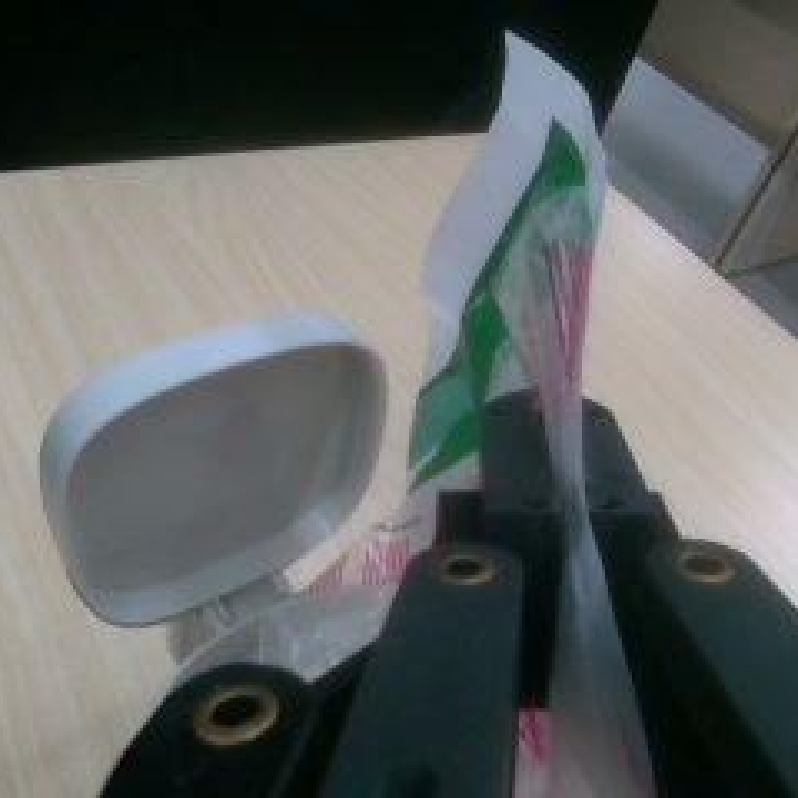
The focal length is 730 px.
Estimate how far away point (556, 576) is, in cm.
8.0
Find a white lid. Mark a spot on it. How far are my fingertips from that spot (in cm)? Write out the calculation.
Where the fingertips would meet: at (528, 441), depth ≈ 11.2 cm
White lid: at (211, 443), depth ≈ 14.9 cm
Ahead = object depth − fingertip depth = 14.9 − 11.2 = 3.7 cm
Right of the fingertips ≈ -6.2 cm
Down from the fingertips ≈ 0.3 cm
Distance = √(ahead² + right² + down²) = √(3.7² + (-6.2)² + 0.3²) = 7.2 cm
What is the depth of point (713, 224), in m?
1.99
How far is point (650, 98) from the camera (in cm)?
252.0
